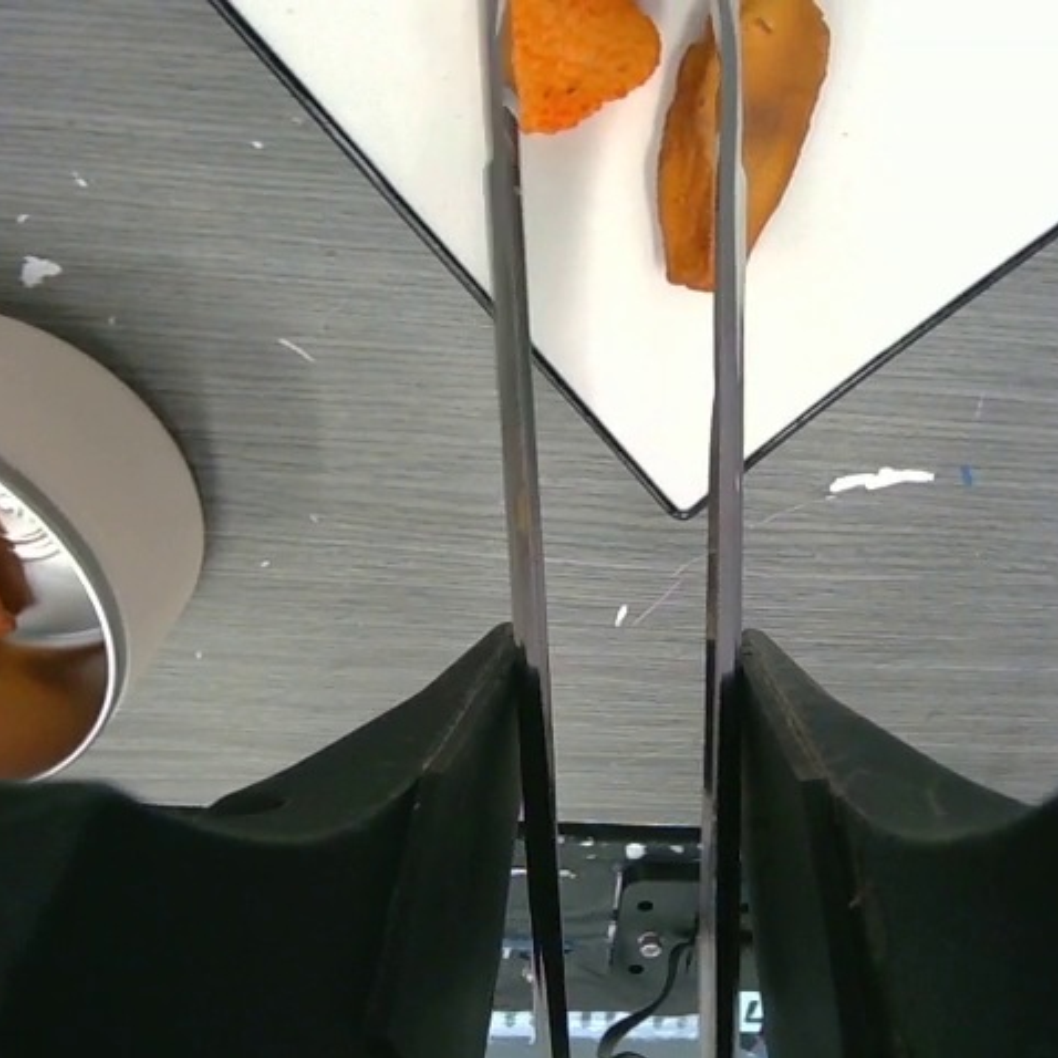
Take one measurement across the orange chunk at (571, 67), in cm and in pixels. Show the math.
Actual size ~ 3.1 cm
Opposite edges: (510, 67), (656, 67)
Apparent size = 656 - 510 = 146 px
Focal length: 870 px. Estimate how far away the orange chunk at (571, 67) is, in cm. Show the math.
Distance from the camera = focal length * actual size / apparent size = 870 * 3.1 / 146 = 18.5 cm
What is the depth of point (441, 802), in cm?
8.0
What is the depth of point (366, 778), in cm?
8.2
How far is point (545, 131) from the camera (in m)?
0.190
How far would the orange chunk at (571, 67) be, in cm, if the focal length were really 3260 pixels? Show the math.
Distance from the camera = focal length * actual size / apparent size = 3260 * 3.1 / 146 = 69.2 cm
